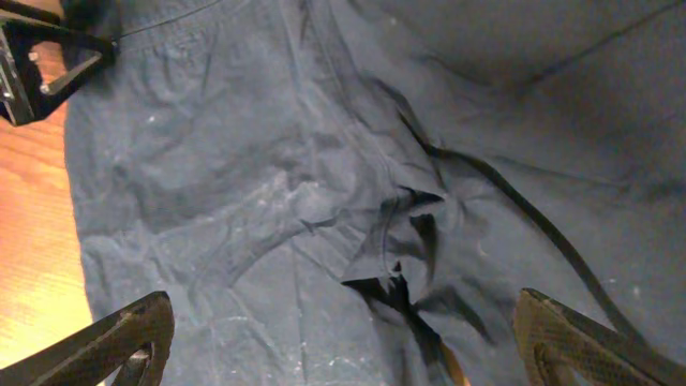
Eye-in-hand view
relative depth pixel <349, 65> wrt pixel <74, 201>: -4.2 cm
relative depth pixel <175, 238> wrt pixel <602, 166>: 5.5 cm
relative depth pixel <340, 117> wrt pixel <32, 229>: -4.8 cm
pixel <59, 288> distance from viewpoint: 30.4 cm
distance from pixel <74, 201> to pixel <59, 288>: 7.9 cm
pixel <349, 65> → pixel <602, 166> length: 18.8 cm
